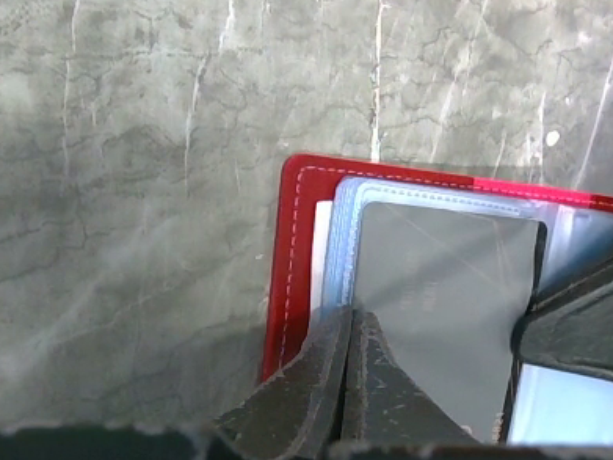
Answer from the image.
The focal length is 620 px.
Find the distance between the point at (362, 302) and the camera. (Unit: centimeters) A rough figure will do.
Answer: roughly 15 centimeters
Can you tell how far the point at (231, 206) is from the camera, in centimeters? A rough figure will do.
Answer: roughly 14 centimeters
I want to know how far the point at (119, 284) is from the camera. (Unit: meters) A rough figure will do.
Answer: roughly 0.12 meters
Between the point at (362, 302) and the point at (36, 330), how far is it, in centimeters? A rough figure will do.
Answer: roughly 7 centimeters
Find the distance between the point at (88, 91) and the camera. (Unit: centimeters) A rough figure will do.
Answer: roughly 12 centimeters
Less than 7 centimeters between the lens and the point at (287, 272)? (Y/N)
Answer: N
